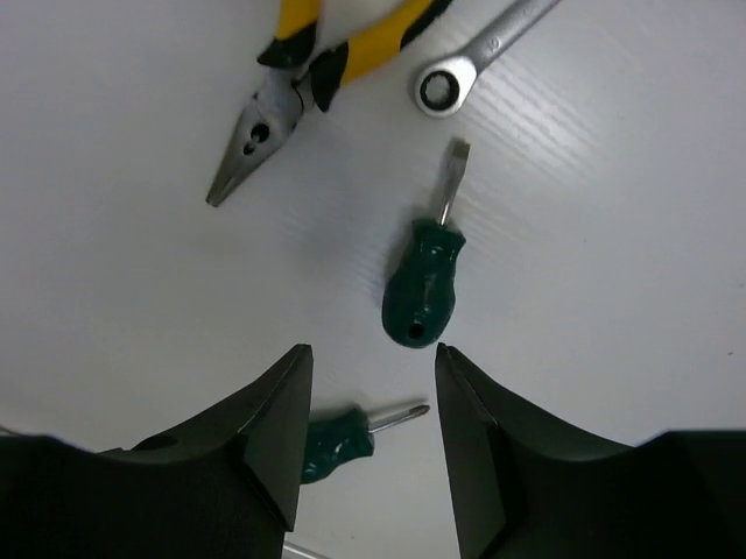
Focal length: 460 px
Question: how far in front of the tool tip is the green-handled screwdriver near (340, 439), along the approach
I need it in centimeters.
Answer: 2.4 cm

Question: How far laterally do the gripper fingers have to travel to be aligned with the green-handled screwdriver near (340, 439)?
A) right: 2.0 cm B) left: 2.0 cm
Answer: B)

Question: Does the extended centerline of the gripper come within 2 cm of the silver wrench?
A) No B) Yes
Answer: A)

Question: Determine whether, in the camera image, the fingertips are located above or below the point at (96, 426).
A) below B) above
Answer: B)

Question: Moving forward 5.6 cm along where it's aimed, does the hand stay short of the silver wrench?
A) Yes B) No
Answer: A)

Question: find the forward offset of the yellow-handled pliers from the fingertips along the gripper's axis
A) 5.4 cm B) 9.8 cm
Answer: B)

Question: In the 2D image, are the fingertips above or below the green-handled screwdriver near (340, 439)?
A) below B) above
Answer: B)

